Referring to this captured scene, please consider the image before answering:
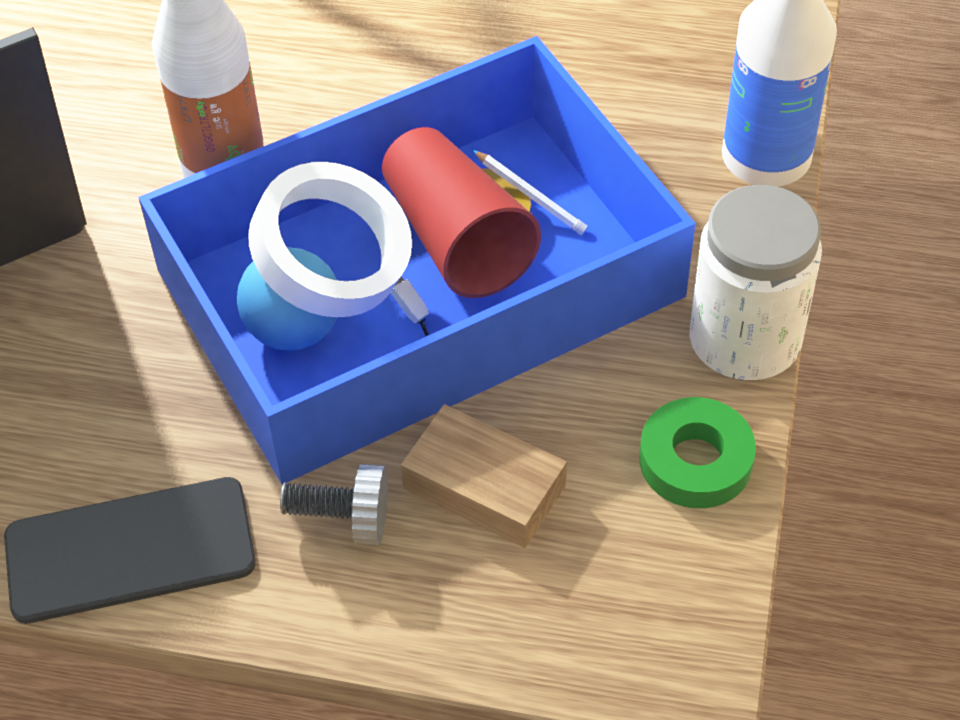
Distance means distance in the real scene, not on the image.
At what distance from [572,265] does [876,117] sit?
123.9 cm

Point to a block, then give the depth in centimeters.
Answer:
[484,475], 104.0 centimeters

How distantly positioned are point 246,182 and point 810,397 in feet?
3.408

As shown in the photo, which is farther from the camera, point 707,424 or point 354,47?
point 354,47

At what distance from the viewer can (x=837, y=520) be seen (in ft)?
6.294

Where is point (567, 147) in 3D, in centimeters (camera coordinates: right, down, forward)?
(6.2, -15.1, 121.8)

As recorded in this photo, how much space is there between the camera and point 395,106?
1169 millimetres

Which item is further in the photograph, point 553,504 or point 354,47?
point 354,47

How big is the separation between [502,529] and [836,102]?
142.2cm

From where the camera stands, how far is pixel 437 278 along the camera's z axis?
1.164 metres

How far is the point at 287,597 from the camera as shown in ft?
3.358

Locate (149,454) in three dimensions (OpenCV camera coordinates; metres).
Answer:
(-0.209, 0.060, 1.086)

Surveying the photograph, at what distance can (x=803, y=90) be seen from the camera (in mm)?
1138

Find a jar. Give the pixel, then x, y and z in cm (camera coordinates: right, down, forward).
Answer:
[755, 282], at (16.5, -4.7, 103.2)

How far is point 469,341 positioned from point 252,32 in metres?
0.388

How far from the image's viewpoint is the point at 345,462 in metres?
1.080

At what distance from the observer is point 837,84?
2.326 meters

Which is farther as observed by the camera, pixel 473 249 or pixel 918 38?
pixel 918 38

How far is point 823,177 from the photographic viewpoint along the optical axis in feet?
7.301
